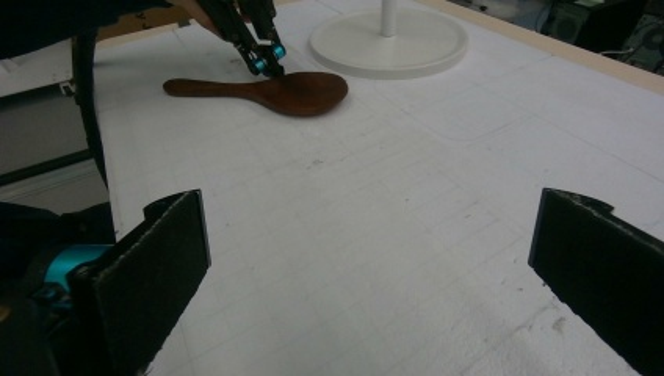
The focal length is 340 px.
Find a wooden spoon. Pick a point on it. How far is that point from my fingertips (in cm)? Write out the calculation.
Where the fingertips would meet: at (358, 207), depth ≈ 11.2 cm
Wooden spoon: at (303, 93), depth ≈ 36.2 cm
Forward = object depth − fingertip depth = 36.2 − 11.2 = 25.0 cm
Right of the fingertips ≈ -3.9 cm
Down from the fingertips ≈ -10.7 cm
Straight-line distance = √(forward² + right² + down²) = √(25.0² + (-3.9)² + (-10.7)²) = 27.5 cm
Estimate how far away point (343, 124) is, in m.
0.330
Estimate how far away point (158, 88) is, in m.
0.404
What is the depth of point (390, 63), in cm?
39.4
